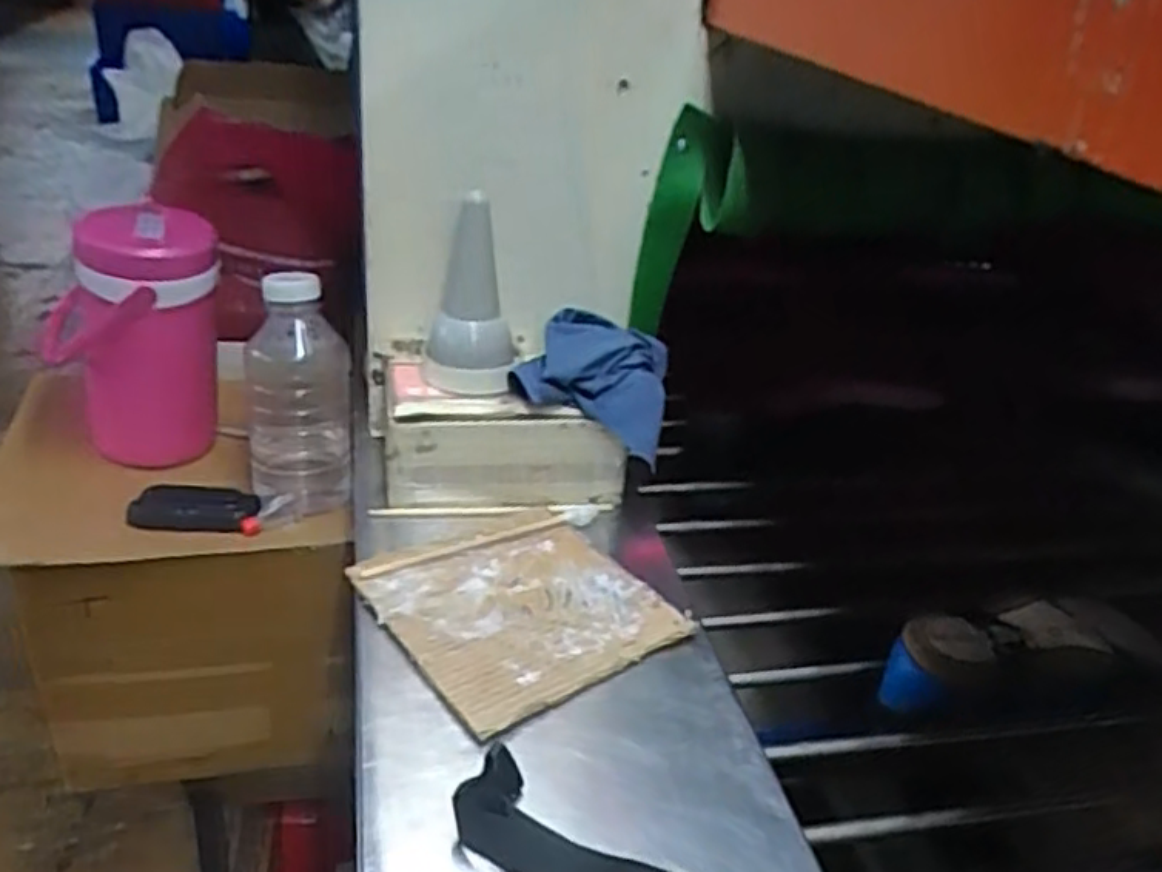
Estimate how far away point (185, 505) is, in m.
0.82
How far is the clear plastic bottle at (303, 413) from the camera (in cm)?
82.8
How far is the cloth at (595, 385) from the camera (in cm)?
74.3
